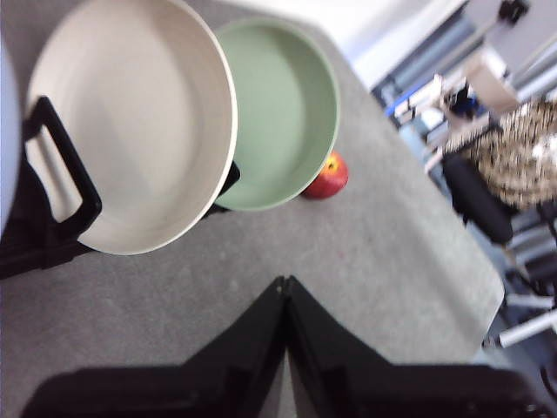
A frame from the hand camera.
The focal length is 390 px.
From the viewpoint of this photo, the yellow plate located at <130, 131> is 33.4 centimeters away.
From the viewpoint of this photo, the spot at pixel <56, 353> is 29.4 centimeters away.
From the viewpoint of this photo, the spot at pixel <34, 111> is 31.5 centimeters away.
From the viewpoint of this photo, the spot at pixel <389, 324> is 54.7 centimeters away.
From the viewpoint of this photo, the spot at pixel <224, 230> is 45.5 centimeters away.
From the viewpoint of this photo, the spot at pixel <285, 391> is 38.3 centimeters away.
